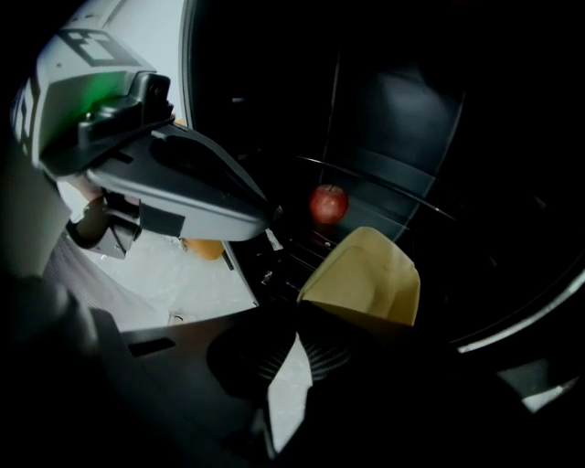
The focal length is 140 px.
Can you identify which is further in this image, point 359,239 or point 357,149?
point 357,149

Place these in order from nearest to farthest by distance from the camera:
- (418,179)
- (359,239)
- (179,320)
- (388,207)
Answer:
(359,239) → (418,179) → (388,207) → (179,320)

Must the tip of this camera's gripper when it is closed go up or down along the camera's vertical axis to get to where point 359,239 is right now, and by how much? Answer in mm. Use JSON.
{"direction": "up", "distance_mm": 45}

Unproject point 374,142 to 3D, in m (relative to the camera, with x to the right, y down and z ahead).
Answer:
(0.176, -0.202, 0.250)

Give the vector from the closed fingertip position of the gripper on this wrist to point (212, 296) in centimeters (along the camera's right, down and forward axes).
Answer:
(-40.0, 26.2, 47.8)

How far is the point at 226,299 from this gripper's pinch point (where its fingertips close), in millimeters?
638

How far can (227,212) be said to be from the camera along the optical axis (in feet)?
0.22

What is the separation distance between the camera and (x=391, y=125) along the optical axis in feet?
0.69

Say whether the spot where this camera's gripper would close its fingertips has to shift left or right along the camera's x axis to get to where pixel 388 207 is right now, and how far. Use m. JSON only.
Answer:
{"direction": "right", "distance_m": 0.246}

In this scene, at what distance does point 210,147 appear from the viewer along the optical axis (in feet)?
0.27

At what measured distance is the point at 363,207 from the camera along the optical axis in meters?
0.35

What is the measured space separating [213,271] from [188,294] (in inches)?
7.04

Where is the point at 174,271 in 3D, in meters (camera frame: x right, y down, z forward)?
(-0.709, 0.230, 0.638)

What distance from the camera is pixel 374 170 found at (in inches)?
11.09

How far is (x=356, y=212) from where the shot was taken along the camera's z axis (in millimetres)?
372

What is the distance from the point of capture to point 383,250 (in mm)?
167

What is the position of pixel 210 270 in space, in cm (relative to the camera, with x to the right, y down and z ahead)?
(-46.5, 20.6, 67.5)

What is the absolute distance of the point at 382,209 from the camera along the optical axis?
0.33 meters

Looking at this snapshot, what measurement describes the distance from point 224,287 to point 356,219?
0.66 meters

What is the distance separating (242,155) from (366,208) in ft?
1.06

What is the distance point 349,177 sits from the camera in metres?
0.33

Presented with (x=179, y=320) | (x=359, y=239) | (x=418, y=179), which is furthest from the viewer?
(x=179, y=320)

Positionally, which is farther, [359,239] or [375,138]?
[375,138]

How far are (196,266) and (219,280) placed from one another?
182 mm

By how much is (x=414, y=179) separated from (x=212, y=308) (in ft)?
2.84

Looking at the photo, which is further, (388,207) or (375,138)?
(388,207)

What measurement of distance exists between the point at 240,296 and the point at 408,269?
66.4 cm
